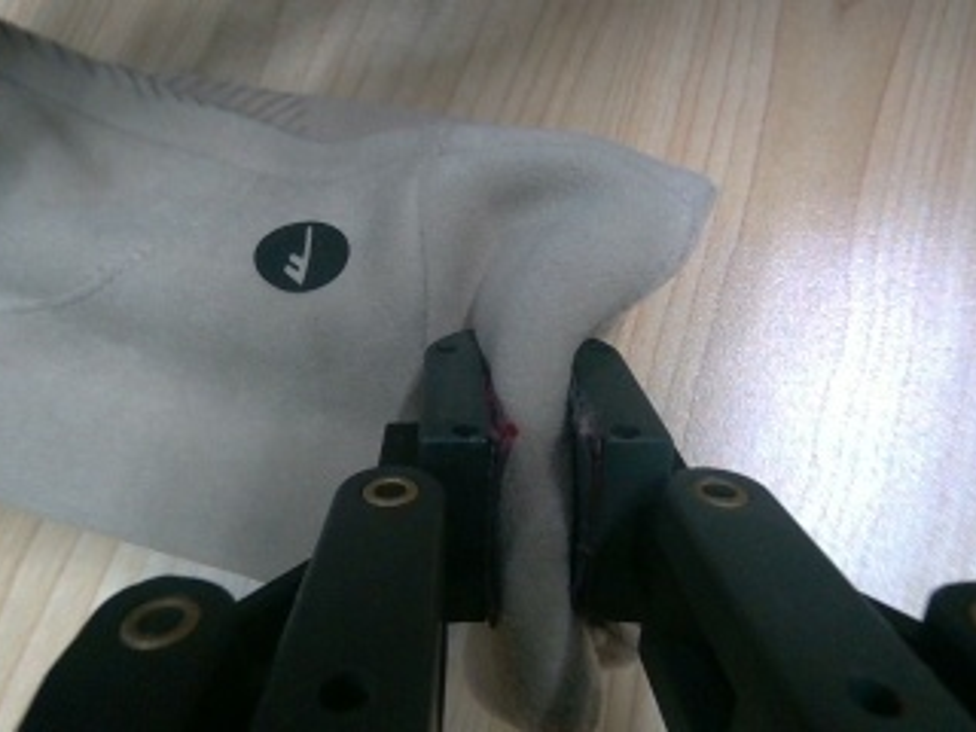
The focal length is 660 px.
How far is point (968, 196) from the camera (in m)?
0.12
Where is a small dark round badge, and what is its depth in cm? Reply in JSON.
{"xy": [303, 251], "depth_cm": 12.0}
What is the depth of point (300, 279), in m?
0.12
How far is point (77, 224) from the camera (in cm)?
12.5
